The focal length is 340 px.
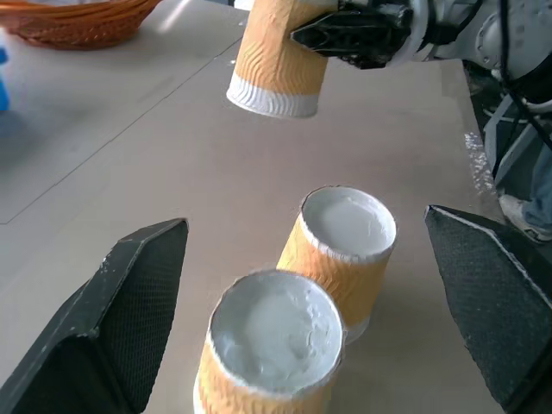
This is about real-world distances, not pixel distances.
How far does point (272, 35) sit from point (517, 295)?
8.39 inches

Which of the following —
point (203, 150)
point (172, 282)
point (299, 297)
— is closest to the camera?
point (172, 282)

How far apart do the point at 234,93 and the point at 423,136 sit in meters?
0.260

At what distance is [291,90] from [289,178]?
10.2 cm

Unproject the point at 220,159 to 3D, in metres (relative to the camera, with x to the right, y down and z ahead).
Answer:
(-0.056, -0.050, 0.339)

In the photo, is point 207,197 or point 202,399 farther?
point 207,197

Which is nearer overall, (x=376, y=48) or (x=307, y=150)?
(x=376, y=48)

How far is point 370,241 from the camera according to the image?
0.170m

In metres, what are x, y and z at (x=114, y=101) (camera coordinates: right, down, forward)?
(-0.186, -0.125, 0.388)

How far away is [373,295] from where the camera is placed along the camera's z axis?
0.635ft

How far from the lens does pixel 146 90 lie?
413 mm

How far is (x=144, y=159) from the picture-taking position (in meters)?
0.326

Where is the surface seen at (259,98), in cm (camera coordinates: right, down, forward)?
(-1.2, -8.1, 24.8)

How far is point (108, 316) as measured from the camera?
0.197ft

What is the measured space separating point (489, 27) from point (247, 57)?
0.180m

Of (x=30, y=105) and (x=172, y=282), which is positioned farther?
(x=30, y=105)

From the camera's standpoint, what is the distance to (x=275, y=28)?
22.1 cm

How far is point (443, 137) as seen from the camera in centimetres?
41.2

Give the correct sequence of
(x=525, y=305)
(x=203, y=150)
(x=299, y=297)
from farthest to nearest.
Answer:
(x=203, y=150)
(x=299, y=297)
(x=525, y=305)

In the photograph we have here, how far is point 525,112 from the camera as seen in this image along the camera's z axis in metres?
0.275

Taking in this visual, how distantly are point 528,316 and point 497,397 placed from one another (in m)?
0.020

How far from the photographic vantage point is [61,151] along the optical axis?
1.045 ft

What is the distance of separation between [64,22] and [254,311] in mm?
446
